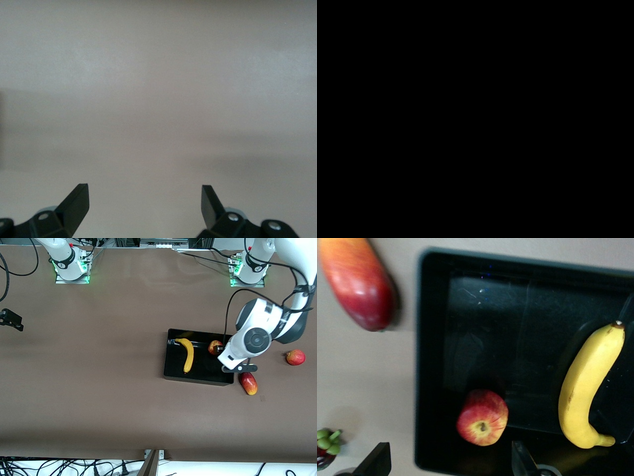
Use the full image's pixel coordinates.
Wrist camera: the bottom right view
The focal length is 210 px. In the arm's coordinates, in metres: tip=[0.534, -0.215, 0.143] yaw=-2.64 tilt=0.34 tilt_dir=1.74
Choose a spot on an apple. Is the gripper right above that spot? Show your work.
Apple: at (482, 417)
Spot straight below the gripper: (469, 369)
Gap right in the picture ~ 0.021 m
Gap up in the picture ~ -0.037 m
Picture right, in the arm's axes = (cos(yaw), sin(yaw)) = (cos(-2.64), sin(-2.64)) = (-0.877, -0.481)
Picture up, in the arm's axes = (-sin(yaw), cos(yaw)) = (0.481, -0.877)
Move = gap right * picture right + gap up * picture up = 0.021 * (-0.877, -0.481) + (-0.037) * (0.481, -0.877) = (-0.036, 0.022) m
Target = tip + move = (0.534, -0.215) + (-0.036, 0.022) = (0.498, -0.193) m
Distance to move = sqrt((-0.036)**2 + 0.022**2) = 0.042 m
Lined up (within 0.02 m)? 0.042 >= 0.02, so no
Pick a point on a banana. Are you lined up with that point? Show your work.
Banana: at (587, 389)
Spot straight below the gripper: (469, 369)
Gap right in the picture ~ 0.150 m
Gap up in the picture ~ -0.008 m
Picture right, in the arm's axes = (cos(yaw), sin(yaw)) = (cos(-2.64), sin(-2.64)) = (-0.877, -0.481)
Picture up, in the arm's axes = (-sin(yaw), cos(yaw)) = (0.481, -0.877)
Move = gap right * picture right + gap up * picture up = 0.150 * (-0.877, -0.481) + (-0.008) * (0.481, -0.877) = (-0.135, -0.065) m
Target = tip + move = (0.534, -0.215) + (-0.135, -0.065) = (0.399, -0.280) m
Distance to move = sqrt((-0.135)**2 + (-0.065)**2) = 0.150 m
Lined up (within 0.02 m)? 0.150 >= 0.02, so no
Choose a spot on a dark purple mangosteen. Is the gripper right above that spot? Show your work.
Dark purple mangosteen: at (317, 450)
Spot straight below the gripper: (469, 369)
Gap right in the picture ~ -0.254 m
Gap up in the picture ~ -0.136 m
Picture right, in the arm's axes = (cos(yaw), sin(yaw)) = (cos(-2.64), sin(-2.64)) = (-0.877, -0.481)
Picture up, in the arm's axes = (-sin(yaw), cos(yaw)) = (0.481, -0.877)
Move = gap right * picture right + gap up * picture up = -0.254 * (-0.877, -0.481) + (-0.136) * (0.481, -0.877) = (0.157, 0.241) m
Target = tip + move = (0.534, -0.215) + (0.157, 0.241) = (0.691, 0.026) m
Distance to move = sqrt(0.157**2 + 0.241**2) = 0.288 m
Lined up (within 0.02 m)? 0.288 >= 0.02, so no
